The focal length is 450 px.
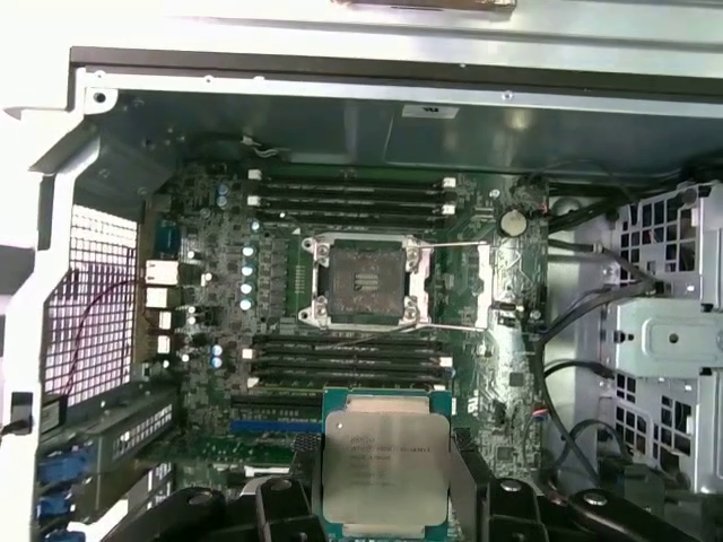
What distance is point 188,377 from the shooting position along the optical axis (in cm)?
34.8

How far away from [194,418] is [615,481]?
301mm

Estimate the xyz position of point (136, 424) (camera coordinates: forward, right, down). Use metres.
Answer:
(0.278, -0.139, 0.093)

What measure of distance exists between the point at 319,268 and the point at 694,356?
0.838ft

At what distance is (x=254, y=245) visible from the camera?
13.77 inches

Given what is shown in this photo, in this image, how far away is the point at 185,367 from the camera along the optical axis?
0.347 m

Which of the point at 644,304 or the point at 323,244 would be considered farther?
the point at 323,244

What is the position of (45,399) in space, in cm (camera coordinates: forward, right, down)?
(20.5, -14.5, 5.7)

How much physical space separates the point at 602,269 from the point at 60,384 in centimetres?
38.9

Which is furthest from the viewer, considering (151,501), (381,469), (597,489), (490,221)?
(490,221)

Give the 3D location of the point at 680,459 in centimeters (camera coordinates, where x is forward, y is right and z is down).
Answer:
(28.8, 20.9, 11.9)

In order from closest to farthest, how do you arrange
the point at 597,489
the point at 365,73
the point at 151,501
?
the point at 597,489 → the point at 365,73 → the point at 151,501

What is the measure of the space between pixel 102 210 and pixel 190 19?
0.684 ft

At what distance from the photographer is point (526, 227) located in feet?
1.162

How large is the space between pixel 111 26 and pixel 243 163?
0.573 feet

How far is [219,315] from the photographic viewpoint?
349 millimetres

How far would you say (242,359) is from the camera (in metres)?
0.347

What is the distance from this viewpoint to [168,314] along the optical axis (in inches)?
13.08

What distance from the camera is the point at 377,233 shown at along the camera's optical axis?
352 millimetres

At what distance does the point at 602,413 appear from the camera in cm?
36.5

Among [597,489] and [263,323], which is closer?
[597,489]

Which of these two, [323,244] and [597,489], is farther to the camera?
[323,244]

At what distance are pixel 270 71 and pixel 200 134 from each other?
0.352ft
